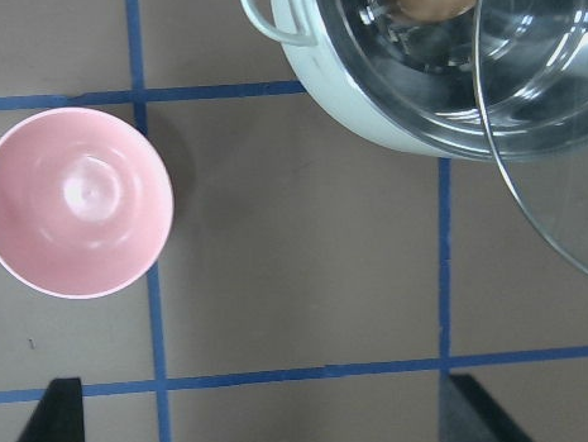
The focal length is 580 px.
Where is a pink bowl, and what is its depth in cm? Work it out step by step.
Position in the image: (75, 189)
Edge pixels: (75, 108), (75, 298)
Size in pixels = 298 - 108 = 190 px
True size ~ 13.2 cm
Distance = focal length * true size / size in pixels = 580 * 13.2 / 190 = 40.3 cm
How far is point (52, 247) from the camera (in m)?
0.443
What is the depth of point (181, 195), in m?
0.461
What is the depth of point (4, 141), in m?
0.396
